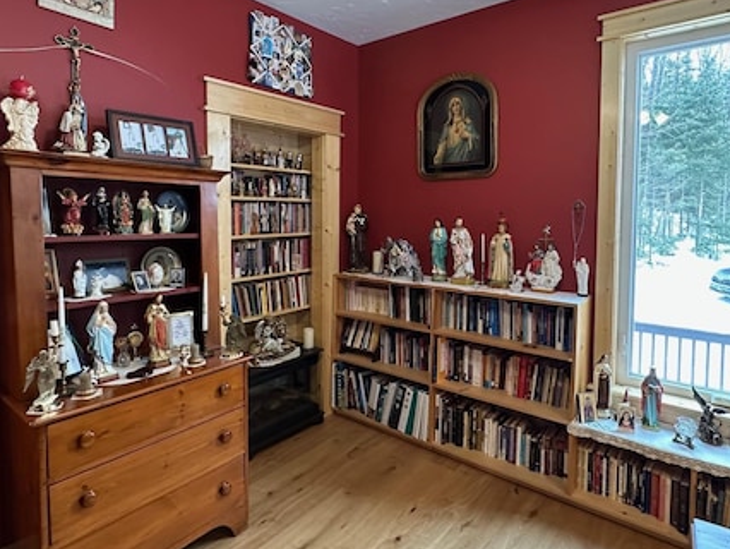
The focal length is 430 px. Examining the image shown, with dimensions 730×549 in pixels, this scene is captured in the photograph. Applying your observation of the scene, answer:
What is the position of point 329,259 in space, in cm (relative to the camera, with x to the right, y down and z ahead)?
(-24, -12, 310)

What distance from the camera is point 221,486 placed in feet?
6.53

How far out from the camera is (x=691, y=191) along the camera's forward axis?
2.01m

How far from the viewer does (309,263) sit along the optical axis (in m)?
3.15

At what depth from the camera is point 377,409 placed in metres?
3.00

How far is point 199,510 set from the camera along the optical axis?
6.31 feet

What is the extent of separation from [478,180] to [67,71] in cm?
217

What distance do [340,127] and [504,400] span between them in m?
2.07

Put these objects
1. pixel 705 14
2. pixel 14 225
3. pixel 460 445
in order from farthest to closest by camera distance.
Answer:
pixel 460 445 > pixel 705 14 > pixel 14 225

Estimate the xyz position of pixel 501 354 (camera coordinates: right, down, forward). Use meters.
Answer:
(0.80, 0.44, 2.53)

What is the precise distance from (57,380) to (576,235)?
2.41 m

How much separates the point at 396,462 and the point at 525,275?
4.31ft

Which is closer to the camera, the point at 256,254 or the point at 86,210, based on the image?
the point at 86,210

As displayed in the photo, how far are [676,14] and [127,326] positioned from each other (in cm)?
296

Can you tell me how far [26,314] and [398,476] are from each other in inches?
75.3

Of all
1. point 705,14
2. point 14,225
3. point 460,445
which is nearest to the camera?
point 14,225

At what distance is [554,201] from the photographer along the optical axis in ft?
7.84

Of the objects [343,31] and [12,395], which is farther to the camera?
[343,31]

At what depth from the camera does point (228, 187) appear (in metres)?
2.46

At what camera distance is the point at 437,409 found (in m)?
2.70

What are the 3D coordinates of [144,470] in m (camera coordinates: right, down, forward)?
(-0.81, 0.71, 1.73)

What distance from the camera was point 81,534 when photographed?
5.20 ft

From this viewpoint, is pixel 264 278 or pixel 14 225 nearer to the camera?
pixel 14 225
